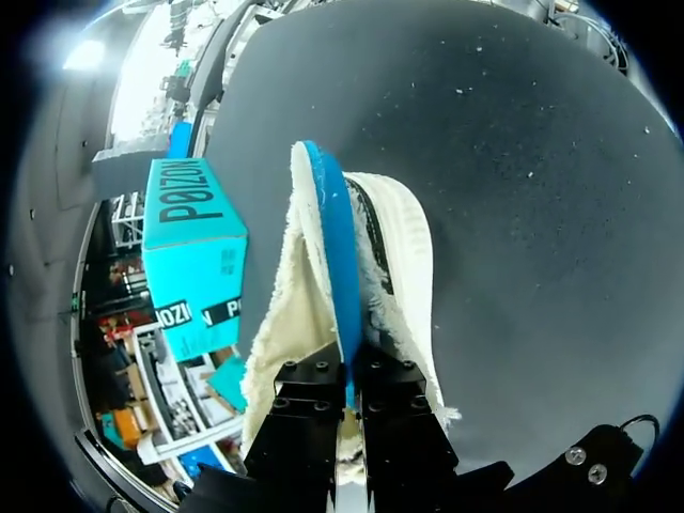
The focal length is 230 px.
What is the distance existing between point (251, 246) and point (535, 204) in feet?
1.04

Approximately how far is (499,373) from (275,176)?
0.28 metres

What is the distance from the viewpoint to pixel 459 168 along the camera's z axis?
111 mm

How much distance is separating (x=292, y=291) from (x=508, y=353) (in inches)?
5.29

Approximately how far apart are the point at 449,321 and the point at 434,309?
1.3 centimetres

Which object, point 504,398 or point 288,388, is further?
point 504,398

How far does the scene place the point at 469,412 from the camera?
12.2cm

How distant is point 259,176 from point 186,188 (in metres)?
0.19

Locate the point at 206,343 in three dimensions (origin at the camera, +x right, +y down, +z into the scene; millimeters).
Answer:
(-282, 160, 363)

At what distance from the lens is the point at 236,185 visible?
318 millimetres

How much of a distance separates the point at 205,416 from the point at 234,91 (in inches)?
87.50

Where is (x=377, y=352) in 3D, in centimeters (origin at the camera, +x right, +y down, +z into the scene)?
(1.3, 4.1, 9.7)

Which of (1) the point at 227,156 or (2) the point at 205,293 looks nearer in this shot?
(2) the point at 205,293

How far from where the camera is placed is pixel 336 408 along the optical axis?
67mm

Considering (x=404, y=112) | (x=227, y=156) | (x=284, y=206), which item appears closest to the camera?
(x=404, y=112)

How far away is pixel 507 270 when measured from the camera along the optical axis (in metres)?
0.10

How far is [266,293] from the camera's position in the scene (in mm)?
288

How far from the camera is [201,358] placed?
1.73 meters

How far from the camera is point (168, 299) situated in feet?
0.81

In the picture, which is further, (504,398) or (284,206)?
(284,206)

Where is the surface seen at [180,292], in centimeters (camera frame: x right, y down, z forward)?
(-24.4, 4.2, 25.7)

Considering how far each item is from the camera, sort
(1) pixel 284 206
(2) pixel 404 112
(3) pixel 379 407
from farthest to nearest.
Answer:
(1) pixel 284 206, (2) pixel 404 112, (3) pixel 379 407

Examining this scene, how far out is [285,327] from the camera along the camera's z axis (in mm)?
116
